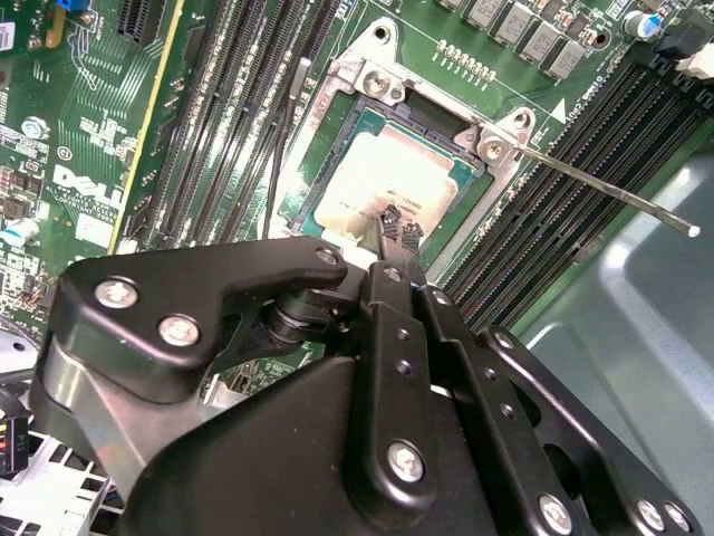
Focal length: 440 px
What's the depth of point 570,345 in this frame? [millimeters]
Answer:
177 mm
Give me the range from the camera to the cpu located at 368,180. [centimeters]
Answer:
15.5 cm
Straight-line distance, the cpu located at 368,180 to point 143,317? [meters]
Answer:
0.101 m
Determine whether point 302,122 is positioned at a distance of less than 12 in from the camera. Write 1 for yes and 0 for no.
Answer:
1
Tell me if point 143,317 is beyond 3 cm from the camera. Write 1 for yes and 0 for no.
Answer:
1
